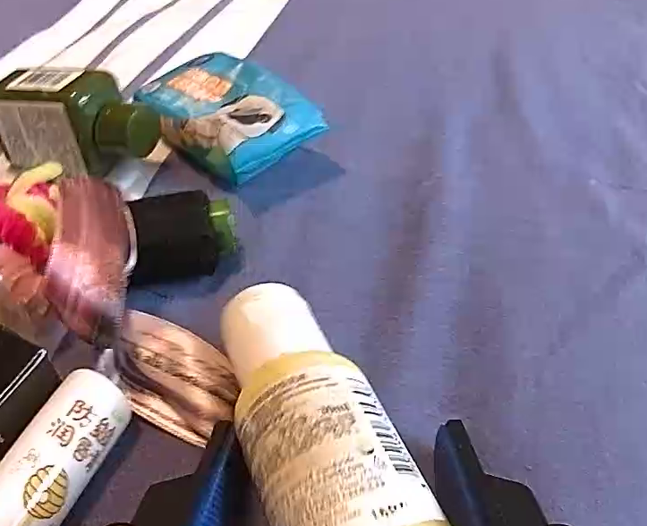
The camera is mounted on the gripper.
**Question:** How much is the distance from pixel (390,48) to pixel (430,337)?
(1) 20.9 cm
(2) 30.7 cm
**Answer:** (1) 20.9 cm

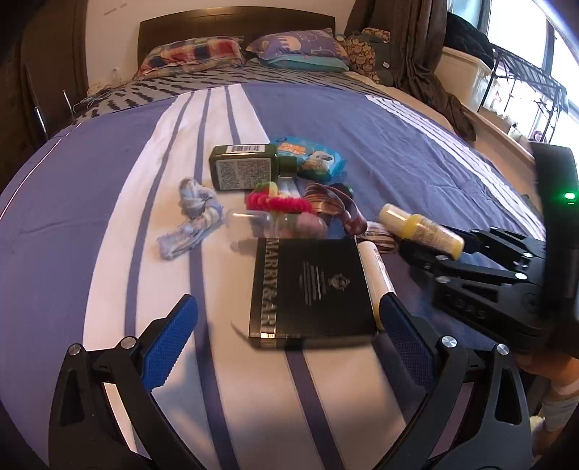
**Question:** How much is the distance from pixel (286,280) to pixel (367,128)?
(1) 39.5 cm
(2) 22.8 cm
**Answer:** (1) 39.5 cm

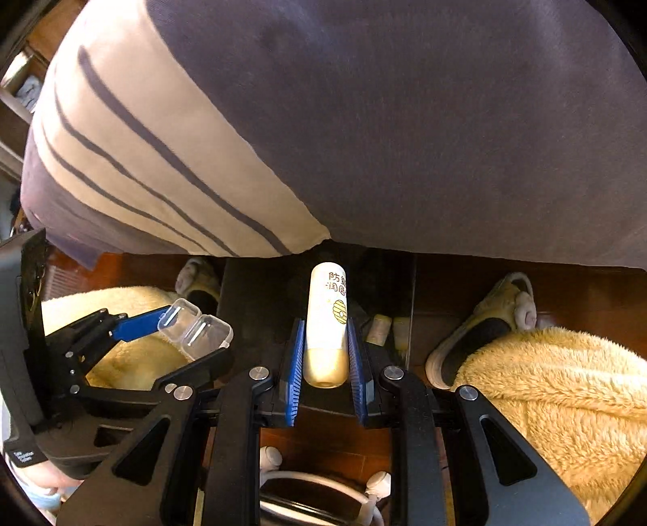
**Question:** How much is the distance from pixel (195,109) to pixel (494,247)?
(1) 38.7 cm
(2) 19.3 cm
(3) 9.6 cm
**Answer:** (2) 19.3 cm

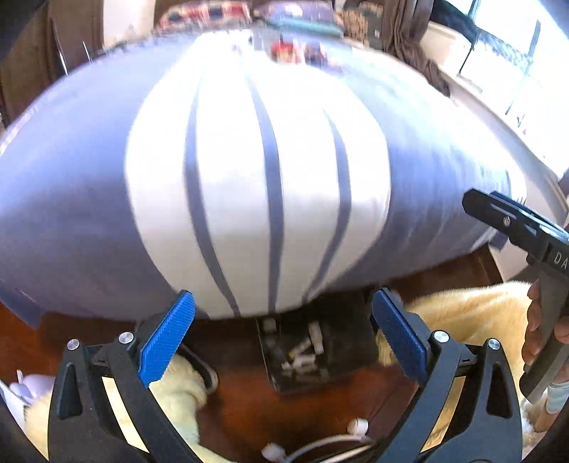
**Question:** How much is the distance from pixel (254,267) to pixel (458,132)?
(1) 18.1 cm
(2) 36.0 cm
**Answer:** (2) 36.0 cm

